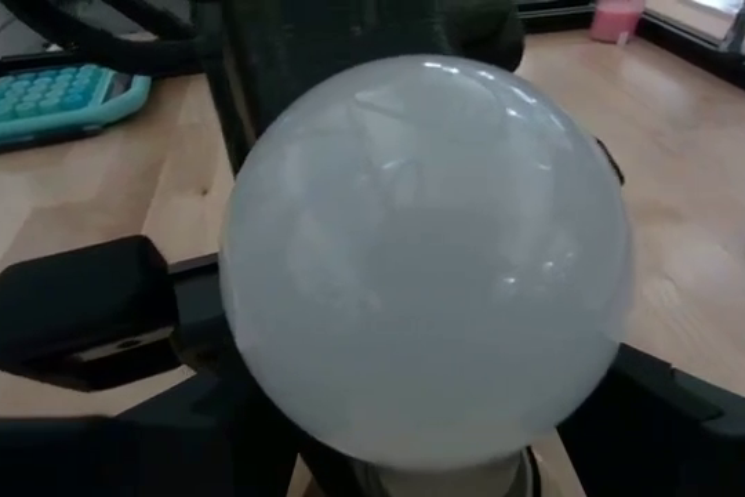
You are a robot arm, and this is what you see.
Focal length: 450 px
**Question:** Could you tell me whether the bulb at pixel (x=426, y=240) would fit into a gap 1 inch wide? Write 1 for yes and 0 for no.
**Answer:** 0

